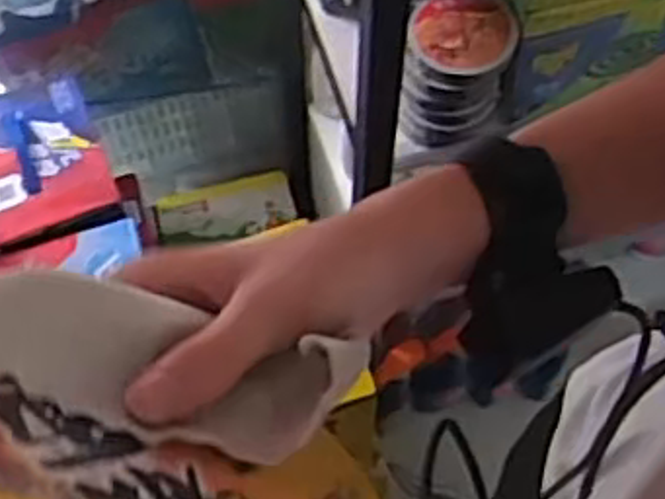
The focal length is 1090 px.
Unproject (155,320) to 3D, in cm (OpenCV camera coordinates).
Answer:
(-6.0, 2.4, 36.8)

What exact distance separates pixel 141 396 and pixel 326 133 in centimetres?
107.7

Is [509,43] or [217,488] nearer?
[217,488]

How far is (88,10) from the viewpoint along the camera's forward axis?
4.364 feet

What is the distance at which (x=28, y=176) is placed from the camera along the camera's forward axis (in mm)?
1255

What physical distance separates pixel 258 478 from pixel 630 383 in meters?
0.362

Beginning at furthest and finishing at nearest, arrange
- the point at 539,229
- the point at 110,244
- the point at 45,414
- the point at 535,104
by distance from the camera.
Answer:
the point at 110,244 → the point at 535,104 → the point at 539,229 → the point at 45,414

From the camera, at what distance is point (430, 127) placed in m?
0.977

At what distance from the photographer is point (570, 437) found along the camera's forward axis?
69.4 centimetres

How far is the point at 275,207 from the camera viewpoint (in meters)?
1.626

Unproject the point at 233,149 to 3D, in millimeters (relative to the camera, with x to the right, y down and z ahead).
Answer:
(-162, -163, 1766)

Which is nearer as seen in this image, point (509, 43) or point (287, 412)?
point (287, 412)

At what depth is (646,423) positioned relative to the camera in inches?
23.73

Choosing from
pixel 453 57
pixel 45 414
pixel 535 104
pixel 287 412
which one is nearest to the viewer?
pixel 45 414

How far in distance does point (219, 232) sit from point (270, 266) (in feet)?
4.042

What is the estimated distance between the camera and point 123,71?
142.6 centimetres

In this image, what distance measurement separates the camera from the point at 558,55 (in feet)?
3.149

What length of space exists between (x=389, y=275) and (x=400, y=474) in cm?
116.9

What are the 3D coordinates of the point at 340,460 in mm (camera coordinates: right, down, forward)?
(2, 71, 375)

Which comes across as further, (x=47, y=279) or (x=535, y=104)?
(x=535, y=104)

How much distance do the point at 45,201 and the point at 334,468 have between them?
0.946m

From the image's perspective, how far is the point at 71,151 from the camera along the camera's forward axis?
4.150 feet

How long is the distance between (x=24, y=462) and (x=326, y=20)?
33.13 inches
